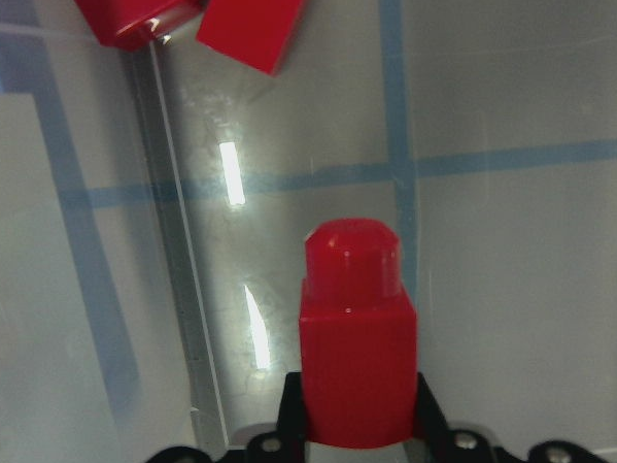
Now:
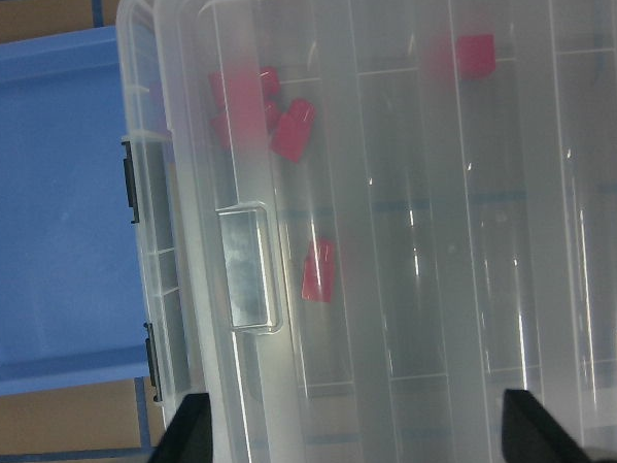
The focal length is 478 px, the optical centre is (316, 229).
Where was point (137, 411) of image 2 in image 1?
out of view
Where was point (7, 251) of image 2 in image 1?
out of view
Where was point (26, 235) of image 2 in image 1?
out of view
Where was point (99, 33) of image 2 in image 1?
out of view
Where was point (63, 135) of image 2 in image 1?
out of view
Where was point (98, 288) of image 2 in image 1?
out of view
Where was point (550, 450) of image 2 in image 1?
on the gripper
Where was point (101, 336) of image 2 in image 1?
out of view
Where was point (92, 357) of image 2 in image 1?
out of view
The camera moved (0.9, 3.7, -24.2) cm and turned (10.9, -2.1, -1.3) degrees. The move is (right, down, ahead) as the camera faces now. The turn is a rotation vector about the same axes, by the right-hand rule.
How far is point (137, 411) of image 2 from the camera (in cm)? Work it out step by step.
Match in image 1: out of view, so can't triangulate
Depth by eye ≈ 49.3 cm
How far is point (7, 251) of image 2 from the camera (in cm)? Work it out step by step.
Match in image 1: out of view, so can't triangulate
Depth by eye ≈ 48.3 cm
